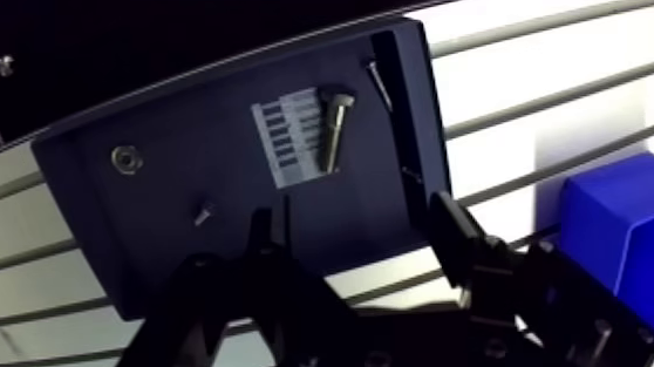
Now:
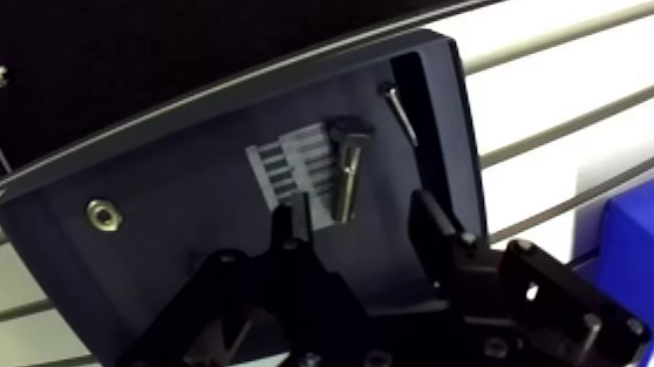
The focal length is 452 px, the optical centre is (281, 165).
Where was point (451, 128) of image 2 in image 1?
[419, 94]
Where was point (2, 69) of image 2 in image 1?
[9, 58]
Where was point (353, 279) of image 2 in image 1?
[336, 229]
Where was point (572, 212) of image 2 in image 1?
[532, 187]
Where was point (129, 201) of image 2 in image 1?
[150, 145]
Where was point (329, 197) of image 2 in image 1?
[318, 152]
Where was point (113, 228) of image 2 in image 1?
[133, 172]
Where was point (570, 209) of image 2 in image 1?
[530, 183]
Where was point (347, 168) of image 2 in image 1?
[333, 125]
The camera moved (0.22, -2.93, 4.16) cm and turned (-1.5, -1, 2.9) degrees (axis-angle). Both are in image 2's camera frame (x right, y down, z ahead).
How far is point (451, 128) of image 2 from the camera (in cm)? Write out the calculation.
Same point in image 1: (419, 94)
Lens distortion: too large to triangulate
Depth by eye ~ 17.0 cm
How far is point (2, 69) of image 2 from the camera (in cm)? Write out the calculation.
Same point in image 1: (9, 58)
Lens distortion: too large to triangulate
Depth by eye ~ 108.3 cm
